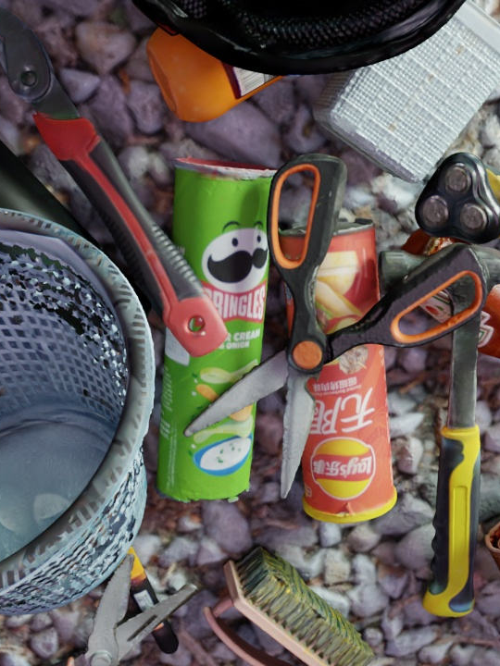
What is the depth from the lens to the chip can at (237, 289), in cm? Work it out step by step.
Edges: (226, 162), (204, 499)
True span parallel to the image plane ~ 23.6 cm
Span in pixels = sqrt((226 - 204)**2 + (499 - 162)**2) = 338 px
Focal length ~ 850 px
Depth = focal length * true span / span in pixels = 850 * 23.6 / 338 = 59.3 cm
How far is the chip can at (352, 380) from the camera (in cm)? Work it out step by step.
Edges: (338, 223), (362, 521)
True span parallel to the image plane ~ 21.7 cm
Span in pixels = sqrt((362 - 338)**2 + (521 - 223)**2) = 299 px
Depth = focal length * true span / span in pixels = 850 * 21.7 / 299 = 61.7 cm
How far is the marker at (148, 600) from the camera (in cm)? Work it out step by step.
Edges: (128, 552), (176, 651)
True span parallel to the image plane ~ 8.6 cm
Span in pixels = sqrt((176 - 128)**2 + (651 - 552)**2) = 110 px
Depth = focal length * true span / span in pixels = 850 * 8.6 / 110 = 66.5 cm
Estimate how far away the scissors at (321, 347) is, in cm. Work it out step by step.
Edges: (345, 176), (184, 430)
True span parallel to the image plane ~ 19.6 cm
Span in pixels = sqrt((345 - 184)**2 + (430 - 176)**2) = 301 px
Depth = focal length * true span / span in pixels = 850 * 19.6 / 301 = 55.3 cm
